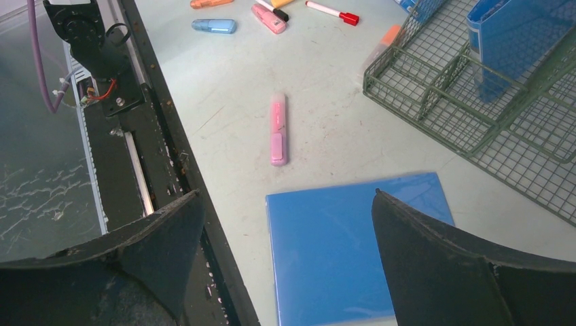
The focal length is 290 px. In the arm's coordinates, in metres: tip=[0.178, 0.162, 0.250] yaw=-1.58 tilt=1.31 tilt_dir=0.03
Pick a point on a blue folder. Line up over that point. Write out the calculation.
Blue folder: at (329, 272)
Where the gripper would land: (313, 251)
Offset right in the image ≈ 0.017 m
Offset up in the image ≈ -0.024 m
Image right, in the arm's axes = (cos(yaw), sin(yaw)) = (cos(-1.58), sin(-1.58)) = (-0.009, -1.000)
Image up, in the arm's axes = (-sin(yaw), cos(yaw)) = (1.000, -0.009)
Move = offset right × image right + offset up × image up = 0.017 × (-0.009, -1.000) + (-0.024) × (1.000, -0.009) = (-0.024, -0.017) m
Goal = tip + move = (0.178, 0.162) + (-0.024, -0.017) = (0.154, 0.145) m
Distance to move = √((-0.024)² + (-0.017)²) = 0.029 m
Lined up already (within 0.02 m)? 0.029 ≥ 0.02, so no
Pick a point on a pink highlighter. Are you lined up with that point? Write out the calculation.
Pink highlighter: at (278, 144)
Where the gripper would land: (313, 251)
Offset right in the image ≈ -0.044 m
Offset up in the image ≈ 0.147 m
Image right, in the arm's axes = (cos(yaw), sin(yaw)) = (cos(-1.58), sin(-1.58)) = (-0.009, -1.000)
Image up, in the arm's axes = (-sin(yaw), cos(yaw)) = (1.000, -0.009)
Move = offset right × image right + offset up × image up = -0.044 × (-0.009, -1.000) + 0.147 × (1.000, -0.009) = (0.147, 0.043) m
Goal = tip + move = (0.178, 0.162) + (0.147, 0.043) = (0.325, 0.205) m
Distance to move = √(0.147² + 0.043²) = 0.153 m
Lined up (within 0.02 m)? 0.153 ≥ 0.02, so no
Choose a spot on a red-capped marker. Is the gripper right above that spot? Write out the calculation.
Red-capped marker: at (348, 17)
Where the gripper would land: (313, 251)
Offset right in the image ≈ 0.072 m
Offset up in the image ≈ 0.382 m
Image right, in the arm's axes = (cos(yaw), sin(yaw)) = (cos(-1.58), sin(-1.58)) = (-0.009, -1.000)
Image up, in the arm's axes = (-sin(yaw), cos(yaw)) = (1.000, -0.009)
Move = offset right × image right + offset up × image up = 0.072 × (-0.009, -1.000) + 0.382 × (1.000, -0.009) = (0.381, -0.075) m
Goal = tip + move = (0.178, 0.162) + (0.381, -0.075) = (0.559, 0.087) m
Distance to move = √(0.381² + (-0.075)²) = 0.388 m
Lined up (within 0.02 m)? 0.388 ≥ 0.02, so no
